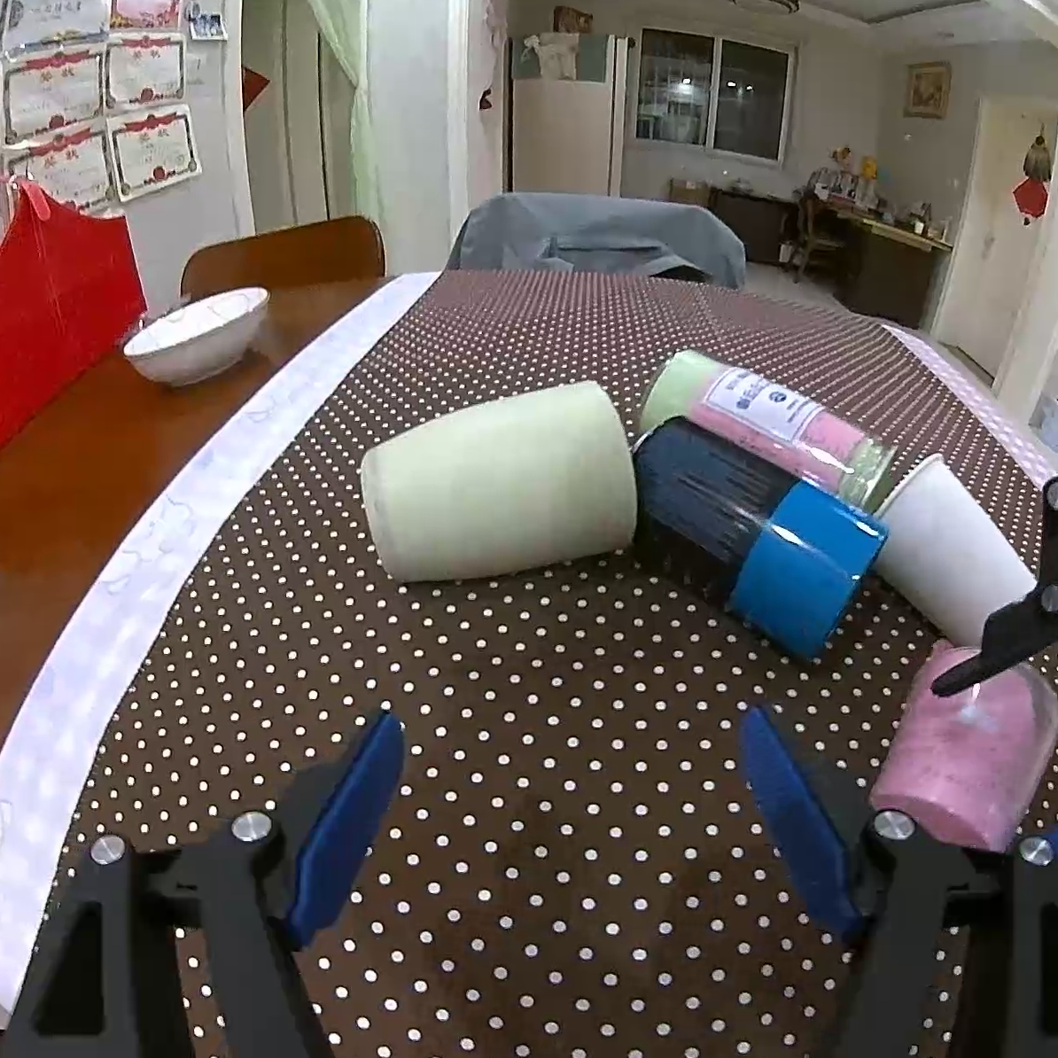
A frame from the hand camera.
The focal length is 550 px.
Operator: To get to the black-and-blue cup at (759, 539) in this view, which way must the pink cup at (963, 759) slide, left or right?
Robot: left
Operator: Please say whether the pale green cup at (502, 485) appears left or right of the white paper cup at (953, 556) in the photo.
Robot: left
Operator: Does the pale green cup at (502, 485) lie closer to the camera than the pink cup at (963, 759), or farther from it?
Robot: farther
